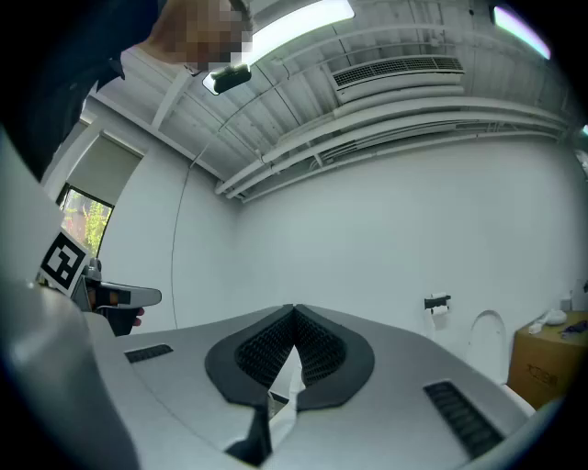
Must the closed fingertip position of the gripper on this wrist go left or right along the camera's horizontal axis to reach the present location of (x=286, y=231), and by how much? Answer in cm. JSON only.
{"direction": "left", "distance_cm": 9.9}

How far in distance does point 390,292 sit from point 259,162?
1.733 m

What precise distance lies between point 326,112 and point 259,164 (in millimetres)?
931

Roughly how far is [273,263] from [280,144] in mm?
1296

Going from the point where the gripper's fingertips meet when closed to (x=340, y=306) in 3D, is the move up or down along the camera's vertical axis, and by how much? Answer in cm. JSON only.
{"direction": "down", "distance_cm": 49.2}

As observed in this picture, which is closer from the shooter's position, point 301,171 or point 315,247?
point 315,247

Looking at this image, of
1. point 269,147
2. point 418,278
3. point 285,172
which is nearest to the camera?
point 418,278

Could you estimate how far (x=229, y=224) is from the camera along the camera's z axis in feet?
6.643

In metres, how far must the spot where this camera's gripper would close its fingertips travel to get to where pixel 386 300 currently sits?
1.090

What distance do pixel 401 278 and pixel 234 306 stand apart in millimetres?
1841

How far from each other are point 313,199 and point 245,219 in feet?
3.695

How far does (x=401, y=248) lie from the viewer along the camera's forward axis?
2.999 ft

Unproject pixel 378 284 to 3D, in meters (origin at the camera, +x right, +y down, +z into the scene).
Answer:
(0.624, 0.346, 0.931)

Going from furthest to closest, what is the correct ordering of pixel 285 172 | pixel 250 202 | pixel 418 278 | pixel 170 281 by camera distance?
pixel 250 202 → pixel 285 172 → pixel 170 281 → pixel 418 278

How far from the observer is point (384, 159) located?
1.185 meters

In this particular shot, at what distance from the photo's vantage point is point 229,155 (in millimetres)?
1654

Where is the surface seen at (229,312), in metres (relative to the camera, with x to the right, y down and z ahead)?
(-0.896, 1.003, 1.638)

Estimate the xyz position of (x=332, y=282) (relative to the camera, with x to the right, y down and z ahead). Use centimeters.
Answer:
(30.9, 37.1, 112.0)

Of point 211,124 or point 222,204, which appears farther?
point 222,204

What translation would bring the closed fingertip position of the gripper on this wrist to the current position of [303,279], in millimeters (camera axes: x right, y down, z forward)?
(82, 331, 1154)

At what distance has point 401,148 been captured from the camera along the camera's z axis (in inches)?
40.72

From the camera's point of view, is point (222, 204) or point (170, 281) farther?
point (222, 204)

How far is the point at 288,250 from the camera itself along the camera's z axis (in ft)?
4.768

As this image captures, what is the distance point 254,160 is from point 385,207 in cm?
175.6

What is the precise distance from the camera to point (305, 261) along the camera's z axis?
131.0 cm

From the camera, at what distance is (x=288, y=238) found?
59.25 inches

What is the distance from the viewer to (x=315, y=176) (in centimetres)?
158.8
